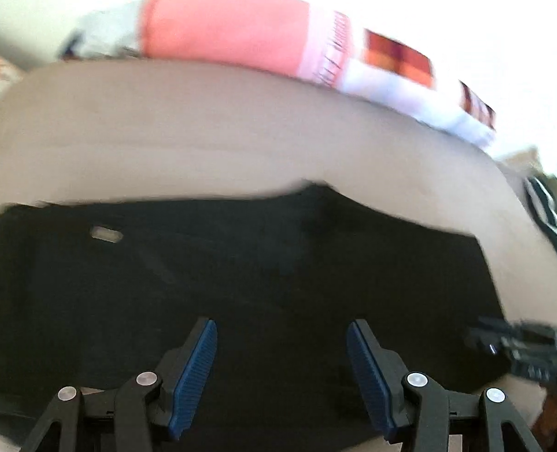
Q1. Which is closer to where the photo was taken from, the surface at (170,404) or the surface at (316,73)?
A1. The surface at (170,404).

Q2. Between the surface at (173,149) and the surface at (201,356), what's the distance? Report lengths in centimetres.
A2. 25.0 centimeters.

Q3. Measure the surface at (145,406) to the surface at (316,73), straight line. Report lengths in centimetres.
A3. 52.7 centimeters.

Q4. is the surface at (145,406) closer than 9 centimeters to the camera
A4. Yes.

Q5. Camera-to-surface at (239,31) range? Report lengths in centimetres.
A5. 39.8 centimeters.

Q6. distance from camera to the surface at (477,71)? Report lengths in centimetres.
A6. 53.8 centimeters.

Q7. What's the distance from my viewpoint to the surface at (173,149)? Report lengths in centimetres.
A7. 28.8 centimeters.

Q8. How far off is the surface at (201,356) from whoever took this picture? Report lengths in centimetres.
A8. 9.5 centimeters.

